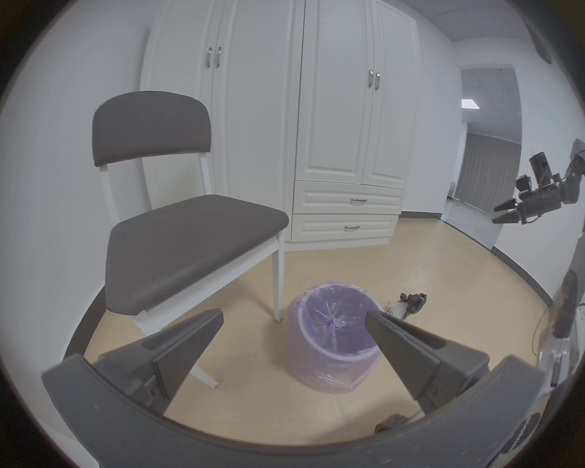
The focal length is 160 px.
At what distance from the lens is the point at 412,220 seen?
1.693 meters

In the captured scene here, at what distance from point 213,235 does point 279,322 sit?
1.522 ft

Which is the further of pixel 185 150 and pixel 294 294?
pixel 294 294

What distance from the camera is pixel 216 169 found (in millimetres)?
685

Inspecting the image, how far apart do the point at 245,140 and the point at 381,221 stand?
3.191ft

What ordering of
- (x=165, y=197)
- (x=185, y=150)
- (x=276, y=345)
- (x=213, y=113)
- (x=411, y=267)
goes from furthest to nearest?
1. (x=411, y=267)
2. (x=165, y=197)
3. (x=213, y=113)
4. (x=276, y=345)
5. (x=185, y=150)

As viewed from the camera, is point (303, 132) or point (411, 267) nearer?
point (303, 132)

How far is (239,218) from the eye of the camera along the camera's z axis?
34.1 centimetres

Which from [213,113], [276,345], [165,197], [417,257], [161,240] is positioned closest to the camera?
[161,240]

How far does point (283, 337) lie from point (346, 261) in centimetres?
59.5

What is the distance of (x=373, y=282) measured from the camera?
0.779 metres

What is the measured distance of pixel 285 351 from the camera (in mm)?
470

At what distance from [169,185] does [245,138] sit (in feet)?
1.460

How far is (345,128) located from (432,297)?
1.021 m

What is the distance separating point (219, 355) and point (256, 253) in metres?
0.415

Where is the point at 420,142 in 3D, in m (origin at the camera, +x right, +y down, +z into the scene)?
(1.429, -1.037, 1.293)

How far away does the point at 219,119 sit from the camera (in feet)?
1.886

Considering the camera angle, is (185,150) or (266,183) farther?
(266,183)

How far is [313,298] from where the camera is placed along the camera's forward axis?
1.347ft

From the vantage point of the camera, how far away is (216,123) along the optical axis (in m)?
0.581

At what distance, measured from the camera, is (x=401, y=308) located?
21.21 inches

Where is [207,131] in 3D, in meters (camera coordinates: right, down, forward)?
(-0.296, -0.364, 0.453)

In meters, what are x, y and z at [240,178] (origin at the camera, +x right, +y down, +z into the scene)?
(-0.252, -0.277, 0.729)
